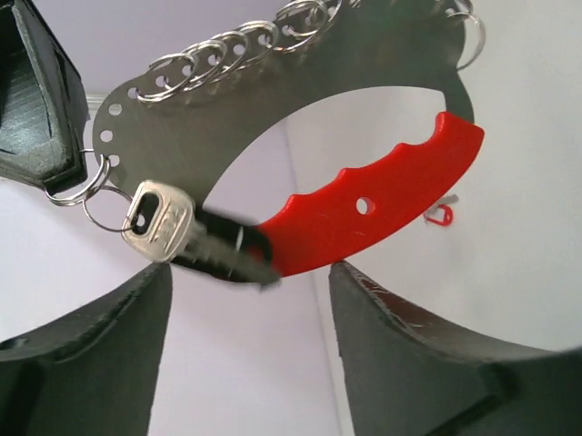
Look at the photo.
The curved silvery metal plate @ <176, 136> is located 2.2 inches from the end effector's fingertips.
The TCP must translate sideways to align with the small flat silvery metal key @ <157, 221>, by 1.1 inches to the left.
From where the picture was taken, the small flat silvery metal key @ <157, 221> is about 4.8 inches away.
